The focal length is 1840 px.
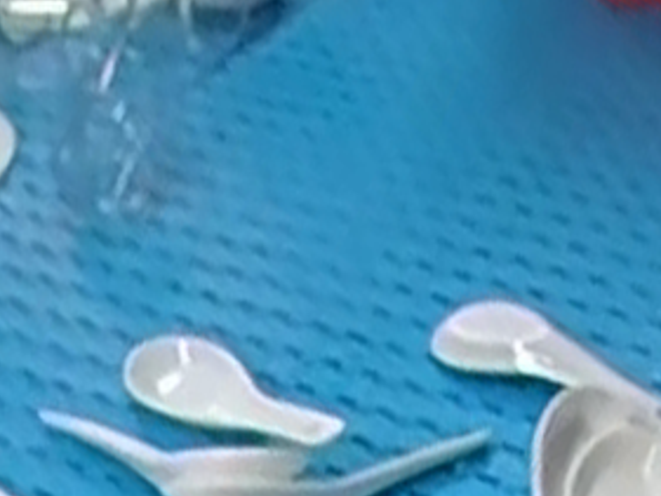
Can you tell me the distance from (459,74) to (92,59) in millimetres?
194

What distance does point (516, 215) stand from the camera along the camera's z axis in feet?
2.80

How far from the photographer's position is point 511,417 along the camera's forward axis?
0.73 meters

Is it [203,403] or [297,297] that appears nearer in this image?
[203,403]

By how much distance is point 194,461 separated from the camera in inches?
27.30

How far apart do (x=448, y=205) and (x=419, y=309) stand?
0.08 metres

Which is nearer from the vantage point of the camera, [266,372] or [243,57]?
[266,372]

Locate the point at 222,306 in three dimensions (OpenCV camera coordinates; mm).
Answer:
(-47, 26, 826)

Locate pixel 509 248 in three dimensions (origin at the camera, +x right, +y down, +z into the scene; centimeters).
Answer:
(8.0, 0.0, 83.2)

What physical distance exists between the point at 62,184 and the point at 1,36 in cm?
14.6

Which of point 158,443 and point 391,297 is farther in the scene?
point 391,297

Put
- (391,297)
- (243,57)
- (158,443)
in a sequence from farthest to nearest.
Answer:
(243,57) > (391,297) > (158,443)

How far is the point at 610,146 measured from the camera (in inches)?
35.40

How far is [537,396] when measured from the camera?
0.73m

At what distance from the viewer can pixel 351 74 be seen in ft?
3.24

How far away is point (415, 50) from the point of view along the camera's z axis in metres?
1.00

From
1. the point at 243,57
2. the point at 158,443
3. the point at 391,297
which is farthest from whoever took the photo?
the point at 243,57

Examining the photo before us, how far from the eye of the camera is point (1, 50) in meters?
1.02

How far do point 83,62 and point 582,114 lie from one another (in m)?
0.27

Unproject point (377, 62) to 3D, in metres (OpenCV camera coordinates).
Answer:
(0.026, -0.099, 0.995)

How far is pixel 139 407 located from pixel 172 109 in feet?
0.84

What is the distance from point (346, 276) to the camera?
2.730 feet

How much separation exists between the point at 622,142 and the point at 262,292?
0.20 meters
